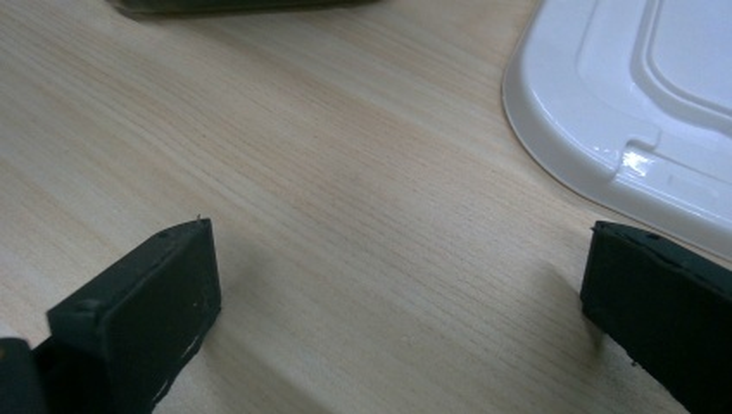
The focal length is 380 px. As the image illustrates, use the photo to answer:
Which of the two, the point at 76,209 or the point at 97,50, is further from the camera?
the point at 97,50

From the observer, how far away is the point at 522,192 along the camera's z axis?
0.112 m

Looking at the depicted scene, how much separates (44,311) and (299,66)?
4.15 inches

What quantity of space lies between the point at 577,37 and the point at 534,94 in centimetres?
3.2

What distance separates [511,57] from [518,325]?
9.0 centimetres

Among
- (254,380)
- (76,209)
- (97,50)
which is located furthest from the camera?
(97,50)

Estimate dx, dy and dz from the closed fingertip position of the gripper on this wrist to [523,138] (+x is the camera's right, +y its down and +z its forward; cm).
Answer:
(4.1, -3.0, 0.5)

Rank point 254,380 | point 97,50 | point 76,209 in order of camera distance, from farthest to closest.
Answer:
point 97,50 > point 76,209 > point 254,380

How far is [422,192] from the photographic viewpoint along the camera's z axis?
0.112 meters

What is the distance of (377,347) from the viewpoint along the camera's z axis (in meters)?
0.092

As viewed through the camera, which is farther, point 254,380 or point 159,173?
point 159,173

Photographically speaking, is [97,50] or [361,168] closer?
[361,168]

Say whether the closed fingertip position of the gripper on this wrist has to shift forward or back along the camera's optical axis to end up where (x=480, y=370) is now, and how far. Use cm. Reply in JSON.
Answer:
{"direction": "back", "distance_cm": 2.2}

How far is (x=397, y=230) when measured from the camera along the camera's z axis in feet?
0.349

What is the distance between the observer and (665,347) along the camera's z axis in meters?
0.067

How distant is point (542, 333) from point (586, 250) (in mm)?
28

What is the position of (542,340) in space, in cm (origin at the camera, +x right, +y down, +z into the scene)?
(4.5, 3.3, 9.3)

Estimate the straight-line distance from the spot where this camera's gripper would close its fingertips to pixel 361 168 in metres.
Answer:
0.023

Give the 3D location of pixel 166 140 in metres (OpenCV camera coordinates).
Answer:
(-0.064, -0.022, 0.120)

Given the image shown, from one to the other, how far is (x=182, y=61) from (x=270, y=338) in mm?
106

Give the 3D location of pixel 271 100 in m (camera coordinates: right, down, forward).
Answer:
(-0.032, -0.037, 0.128)

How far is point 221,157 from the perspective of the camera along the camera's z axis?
117 mm

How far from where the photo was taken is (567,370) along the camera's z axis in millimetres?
90

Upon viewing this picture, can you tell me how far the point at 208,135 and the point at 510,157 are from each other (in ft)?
0.318

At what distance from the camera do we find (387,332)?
0.308 ft

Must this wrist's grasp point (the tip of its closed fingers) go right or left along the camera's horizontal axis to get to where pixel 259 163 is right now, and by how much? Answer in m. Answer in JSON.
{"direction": "left", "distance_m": 0.042}

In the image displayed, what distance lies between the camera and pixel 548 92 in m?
0.112
